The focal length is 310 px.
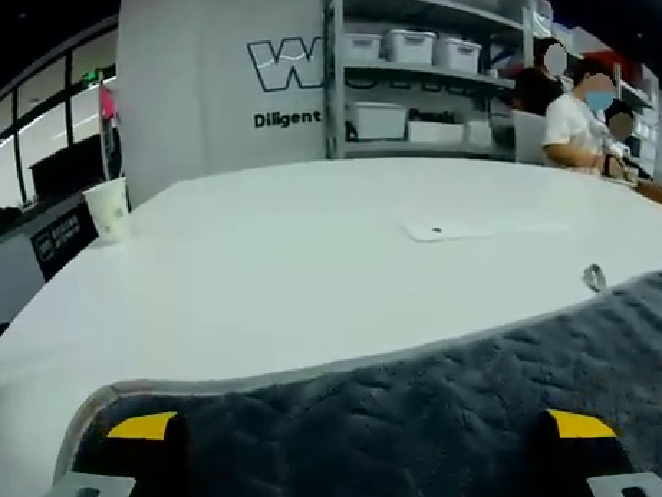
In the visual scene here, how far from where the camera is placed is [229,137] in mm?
2230

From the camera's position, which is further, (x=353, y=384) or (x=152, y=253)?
(x=152, y=253)

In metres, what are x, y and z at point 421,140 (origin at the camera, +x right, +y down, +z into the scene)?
(0.648, -0.818, 2.092)

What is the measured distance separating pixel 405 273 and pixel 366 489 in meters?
0.174

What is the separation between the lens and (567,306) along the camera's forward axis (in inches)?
6.43

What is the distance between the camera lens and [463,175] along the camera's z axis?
0.616 metres

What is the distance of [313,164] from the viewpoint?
0.789 meters

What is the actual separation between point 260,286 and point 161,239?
8.39 inches

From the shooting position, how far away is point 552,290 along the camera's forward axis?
0.616 feet

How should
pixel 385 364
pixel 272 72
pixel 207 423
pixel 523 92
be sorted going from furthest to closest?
pixel 272 72
pixel 523 92
pixel 385 364
pixel 207 423

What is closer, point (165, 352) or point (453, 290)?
point (165, 352)

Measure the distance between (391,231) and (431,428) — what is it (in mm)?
235

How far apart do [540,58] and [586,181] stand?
1488 millimetres

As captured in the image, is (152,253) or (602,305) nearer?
(602,305)

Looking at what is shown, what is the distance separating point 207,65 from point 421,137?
1760 millimetres

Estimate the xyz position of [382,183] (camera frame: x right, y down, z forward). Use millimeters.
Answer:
(91, -119, 535)

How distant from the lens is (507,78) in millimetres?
2157

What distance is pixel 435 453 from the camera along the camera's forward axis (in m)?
0.077

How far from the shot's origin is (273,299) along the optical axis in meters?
0.205

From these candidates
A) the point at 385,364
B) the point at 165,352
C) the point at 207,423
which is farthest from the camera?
the point at 165,352

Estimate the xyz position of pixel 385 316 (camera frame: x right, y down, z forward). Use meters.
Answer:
(0.033, 0.041, 0.178)

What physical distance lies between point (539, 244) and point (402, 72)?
82.47 inches

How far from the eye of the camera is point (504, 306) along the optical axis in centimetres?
17.6
